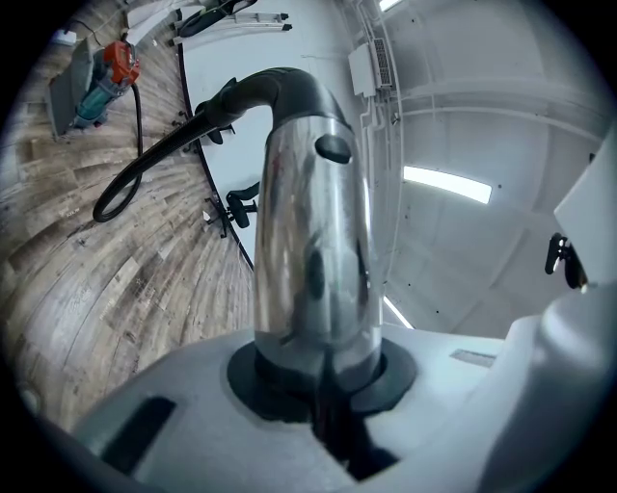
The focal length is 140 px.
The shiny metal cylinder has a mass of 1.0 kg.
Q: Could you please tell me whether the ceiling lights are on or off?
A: The ceiling lights are on.
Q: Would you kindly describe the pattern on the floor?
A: The floor has a wood-grain plank pattern in mixed brown and grey tones.
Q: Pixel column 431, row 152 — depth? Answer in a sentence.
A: Its depth is about 1.72 metres.
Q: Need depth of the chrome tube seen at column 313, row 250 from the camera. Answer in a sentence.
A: It's about 0.06 metres away.
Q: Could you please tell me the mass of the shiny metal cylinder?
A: The shiny metal cylinder has a mass of 1.0 kg.
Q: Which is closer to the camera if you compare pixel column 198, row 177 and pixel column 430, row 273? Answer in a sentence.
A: Pixel column 198, row 177 is in front.
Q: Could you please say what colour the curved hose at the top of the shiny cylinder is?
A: Black
